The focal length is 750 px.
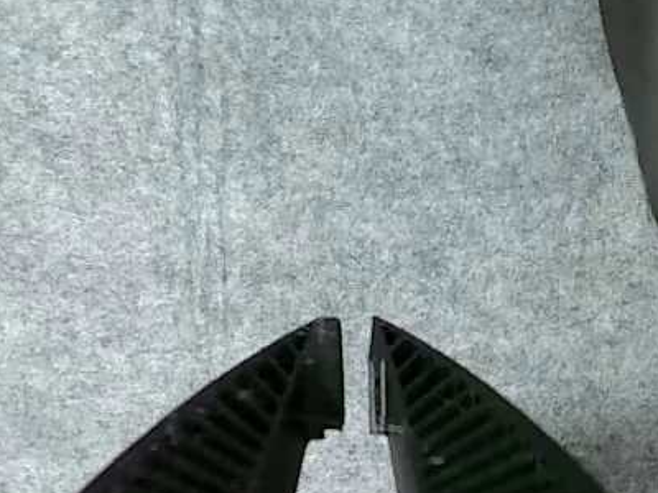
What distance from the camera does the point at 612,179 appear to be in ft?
0.778

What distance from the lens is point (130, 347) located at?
272 mm

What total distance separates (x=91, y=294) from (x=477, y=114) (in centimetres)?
14.6

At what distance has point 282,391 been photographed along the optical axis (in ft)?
0.387

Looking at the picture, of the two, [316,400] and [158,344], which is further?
[158,344]

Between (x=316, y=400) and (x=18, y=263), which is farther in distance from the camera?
(x=18, y=263)

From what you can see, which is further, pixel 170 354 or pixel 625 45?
pixel 170 354

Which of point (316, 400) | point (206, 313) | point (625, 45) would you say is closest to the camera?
point (316, 400)

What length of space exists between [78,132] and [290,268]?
8.3 cm

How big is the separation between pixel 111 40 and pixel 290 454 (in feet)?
0.563

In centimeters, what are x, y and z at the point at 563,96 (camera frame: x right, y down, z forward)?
(7.4, -4.7, 23.1)

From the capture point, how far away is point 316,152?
243mm

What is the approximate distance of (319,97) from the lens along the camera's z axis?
23.8cm

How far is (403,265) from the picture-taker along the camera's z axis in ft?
0.828

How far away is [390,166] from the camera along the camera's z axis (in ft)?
0.796

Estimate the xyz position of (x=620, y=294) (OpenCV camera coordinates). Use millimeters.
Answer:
(98, 16, 248)

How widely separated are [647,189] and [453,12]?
85mm

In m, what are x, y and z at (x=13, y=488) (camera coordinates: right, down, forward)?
(-0.119, 0.091, 0.295)

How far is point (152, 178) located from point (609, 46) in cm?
15.2

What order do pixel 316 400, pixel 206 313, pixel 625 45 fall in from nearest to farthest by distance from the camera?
pixel 316 400, pixel 625 45, pixel 206 313

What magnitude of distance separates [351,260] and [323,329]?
0.393 ft

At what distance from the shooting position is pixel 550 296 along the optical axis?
25.1 cm

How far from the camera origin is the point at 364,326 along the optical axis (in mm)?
260
